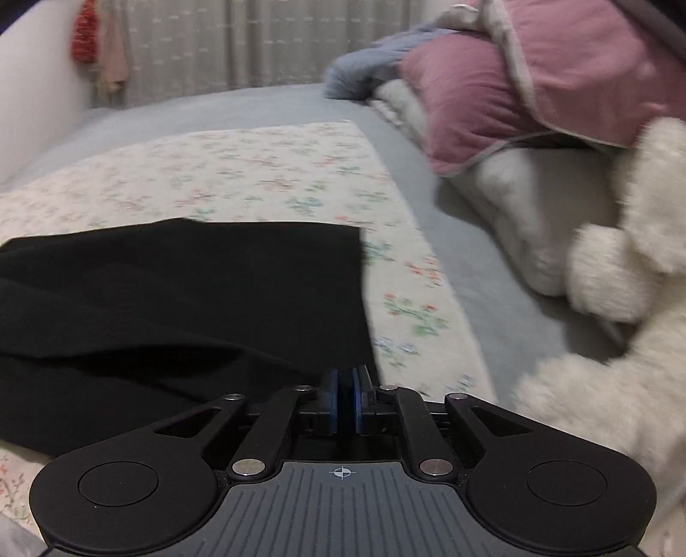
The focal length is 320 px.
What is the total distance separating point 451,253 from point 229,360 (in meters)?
0.228

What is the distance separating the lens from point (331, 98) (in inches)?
34.00

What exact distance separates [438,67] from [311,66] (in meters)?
1.730

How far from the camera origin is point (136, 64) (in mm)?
1303

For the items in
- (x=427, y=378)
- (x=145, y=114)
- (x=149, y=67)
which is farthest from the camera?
(x=149, y=67)

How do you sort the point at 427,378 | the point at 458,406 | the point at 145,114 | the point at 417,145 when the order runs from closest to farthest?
1. the point at 458,406
2. the point at 427,378
3. the point at 417,145
4. the point at 145,114

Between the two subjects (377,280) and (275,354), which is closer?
(275,354)

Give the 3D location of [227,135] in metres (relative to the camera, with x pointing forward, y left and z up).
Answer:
(0.550, 0.233, 0.322)

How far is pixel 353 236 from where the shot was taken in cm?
30.1

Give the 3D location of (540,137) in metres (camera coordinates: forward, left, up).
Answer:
(0.273, -0.214, 0.175)

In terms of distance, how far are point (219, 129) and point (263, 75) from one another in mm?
1439

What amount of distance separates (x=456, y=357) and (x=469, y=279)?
9.2 cm

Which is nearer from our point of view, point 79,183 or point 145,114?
point 79,183

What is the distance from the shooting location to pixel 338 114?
0.690 m

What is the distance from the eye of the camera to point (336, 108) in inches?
29.27

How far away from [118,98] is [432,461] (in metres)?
2.427

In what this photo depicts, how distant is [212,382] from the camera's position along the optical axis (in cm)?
16.3

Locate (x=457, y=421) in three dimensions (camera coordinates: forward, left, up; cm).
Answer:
(7.7, -3.0, -3.3)

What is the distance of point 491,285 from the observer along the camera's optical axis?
27.1 cm

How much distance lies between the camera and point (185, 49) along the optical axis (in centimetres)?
134.8

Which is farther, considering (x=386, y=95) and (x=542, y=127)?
(x=386, y=95)

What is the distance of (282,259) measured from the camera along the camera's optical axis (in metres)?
0.268

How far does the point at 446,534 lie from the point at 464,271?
0.884 ft
